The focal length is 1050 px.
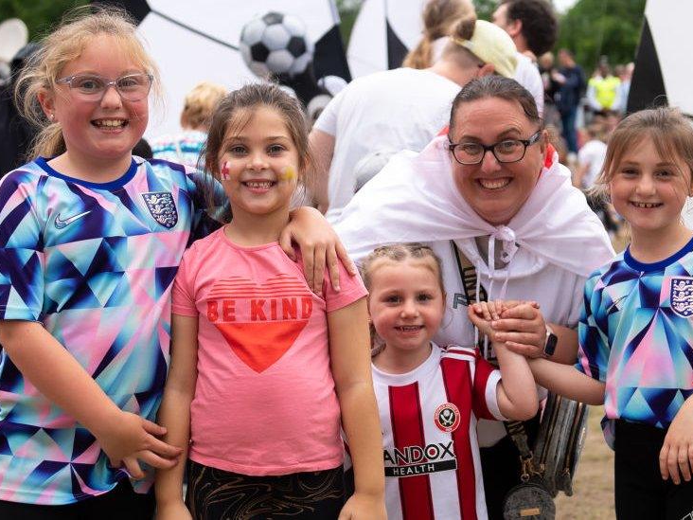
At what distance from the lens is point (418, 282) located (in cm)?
291

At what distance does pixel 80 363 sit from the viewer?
249 cm

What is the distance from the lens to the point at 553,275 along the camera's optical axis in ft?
10.1

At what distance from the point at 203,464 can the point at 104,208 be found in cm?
66

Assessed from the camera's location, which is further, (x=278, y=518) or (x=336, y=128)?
(x=336, y=128)

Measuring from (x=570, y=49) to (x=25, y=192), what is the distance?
57.3 metres

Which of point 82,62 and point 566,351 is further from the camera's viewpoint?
point 566,351

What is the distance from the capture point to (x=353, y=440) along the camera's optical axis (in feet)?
8.44

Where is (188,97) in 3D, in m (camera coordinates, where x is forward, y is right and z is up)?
(5.33, -0.79, 0.82)

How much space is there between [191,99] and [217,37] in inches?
85.8

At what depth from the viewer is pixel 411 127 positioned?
14.5ft

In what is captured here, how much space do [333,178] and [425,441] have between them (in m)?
1.94

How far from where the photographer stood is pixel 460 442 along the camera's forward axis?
2903mm

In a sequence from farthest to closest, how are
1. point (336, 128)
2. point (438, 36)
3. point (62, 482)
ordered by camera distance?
1. point (438, 36)
2. point (336, 128)
3. point (62, 482)

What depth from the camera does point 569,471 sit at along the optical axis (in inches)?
122

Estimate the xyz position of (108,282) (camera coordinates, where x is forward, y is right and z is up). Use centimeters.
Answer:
(250, -56, -5)

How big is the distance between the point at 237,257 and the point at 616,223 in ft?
46.0

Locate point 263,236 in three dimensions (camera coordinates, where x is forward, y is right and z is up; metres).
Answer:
(2.65, -0.21, 0.06)

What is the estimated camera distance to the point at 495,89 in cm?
294

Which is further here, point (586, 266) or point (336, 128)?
point (336, 128)

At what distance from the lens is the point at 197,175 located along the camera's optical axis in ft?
9.11

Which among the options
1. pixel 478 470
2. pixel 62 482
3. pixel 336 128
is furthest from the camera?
pixel 336 128

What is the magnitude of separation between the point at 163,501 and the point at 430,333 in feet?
2.84
